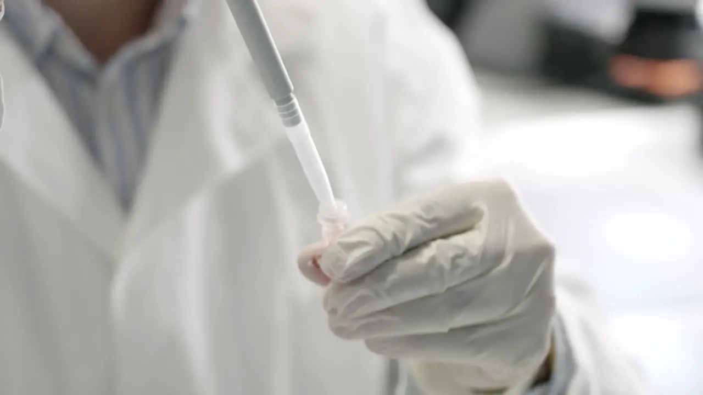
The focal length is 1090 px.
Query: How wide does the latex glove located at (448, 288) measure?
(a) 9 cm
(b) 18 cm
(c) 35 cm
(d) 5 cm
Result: a
